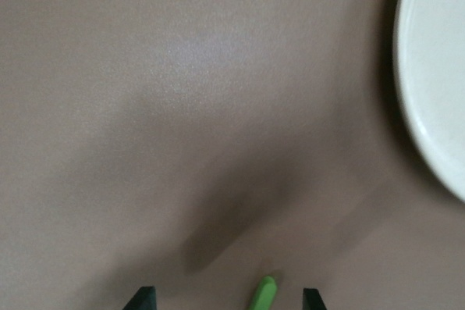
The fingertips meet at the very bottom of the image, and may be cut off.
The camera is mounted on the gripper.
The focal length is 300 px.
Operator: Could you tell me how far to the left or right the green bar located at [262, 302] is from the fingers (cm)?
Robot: 1.7 cm to the right
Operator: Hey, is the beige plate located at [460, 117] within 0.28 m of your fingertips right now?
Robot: Yep
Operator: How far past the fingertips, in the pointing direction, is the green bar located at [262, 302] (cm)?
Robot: 1.1 cm
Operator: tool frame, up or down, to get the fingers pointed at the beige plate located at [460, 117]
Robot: Up
